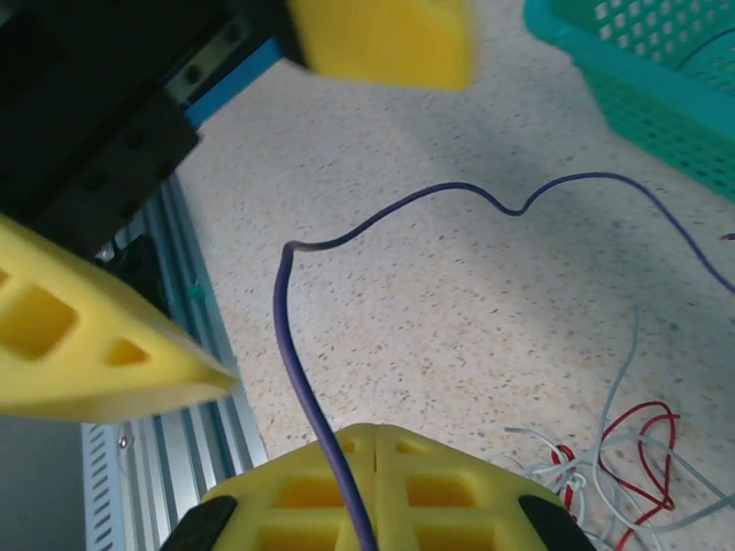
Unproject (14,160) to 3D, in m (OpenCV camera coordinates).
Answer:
(-0.084, -0.028, 0.105)

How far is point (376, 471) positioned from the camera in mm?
70

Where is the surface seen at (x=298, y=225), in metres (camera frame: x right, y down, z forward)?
(-0.065, -0.050, 0.410)

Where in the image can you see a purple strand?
[278, 303]

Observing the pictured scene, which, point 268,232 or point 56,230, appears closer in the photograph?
point 56,230

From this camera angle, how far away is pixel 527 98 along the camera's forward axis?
1.173 ft

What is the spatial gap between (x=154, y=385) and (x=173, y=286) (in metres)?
0.414

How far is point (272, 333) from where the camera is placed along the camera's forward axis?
36.4cm

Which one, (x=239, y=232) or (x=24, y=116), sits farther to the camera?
(x=239, y=232)

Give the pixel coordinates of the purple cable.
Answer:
(457, 186)

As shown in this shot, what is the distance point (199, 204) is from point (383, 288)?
0.895 feet

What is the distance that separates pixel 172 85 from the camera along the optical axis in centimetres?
13.2

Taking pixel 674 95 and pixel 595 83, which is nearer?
pixel 674 95

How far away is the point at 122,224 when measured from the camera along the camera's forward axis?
5.30 inches

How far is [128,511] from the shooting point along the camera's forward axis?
351mm

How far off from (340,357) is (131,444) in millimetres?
209

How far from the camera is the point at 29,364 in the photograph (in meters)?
0.070

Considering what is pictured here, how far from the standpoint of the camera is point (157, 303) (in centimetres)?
43.9

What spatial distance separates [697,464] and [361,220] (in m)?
0.270
